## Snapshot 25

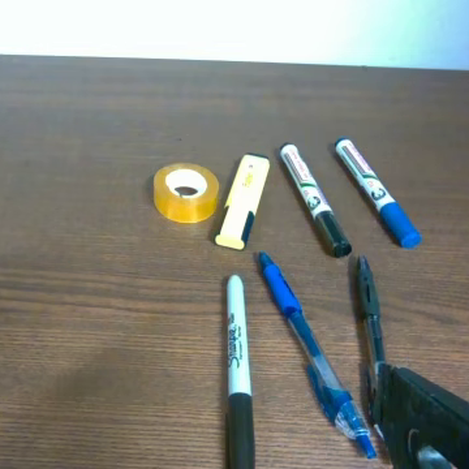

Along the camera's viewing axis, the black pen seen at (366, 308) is 27.4 cm out.
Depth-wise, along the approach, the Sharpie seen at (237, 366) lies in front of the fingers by 11.4 cm.
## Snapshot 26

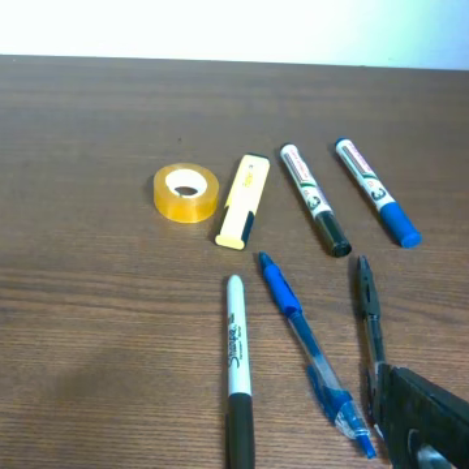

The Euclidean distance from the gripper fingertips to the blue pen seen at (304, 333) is 18.6 cm.
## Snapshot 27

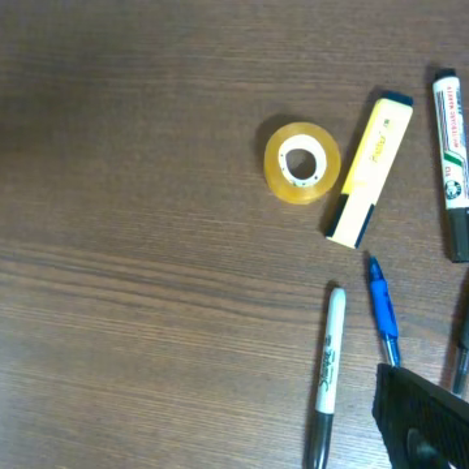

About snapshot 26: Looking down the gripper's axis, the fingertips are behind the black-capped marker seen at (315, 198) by 25.2 cm.
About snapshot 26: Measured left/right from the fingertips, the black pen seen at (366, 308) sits 12.3 cm right.
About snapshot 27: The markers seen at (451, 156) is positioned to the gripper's right.
